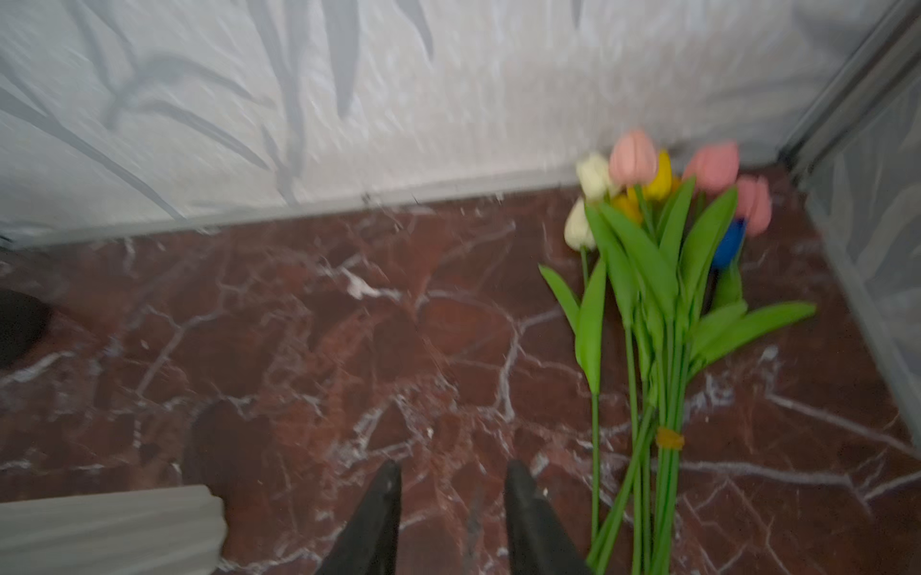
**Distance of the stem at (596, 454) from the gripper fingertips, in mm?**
My estimate: 208 millimeters.

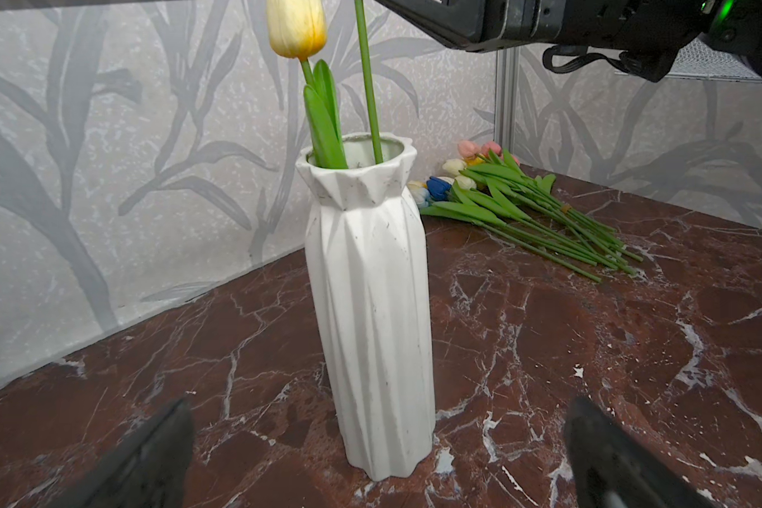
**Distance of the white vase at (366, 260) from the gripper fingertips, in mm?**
My estimate: 121 millimeters.

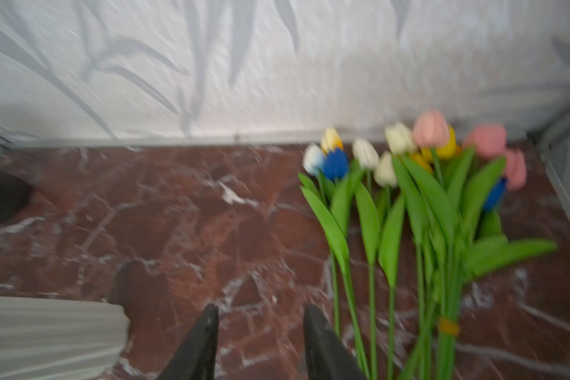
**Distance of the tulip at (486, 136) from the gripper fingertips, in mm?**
My estimate: 332 millimeters.

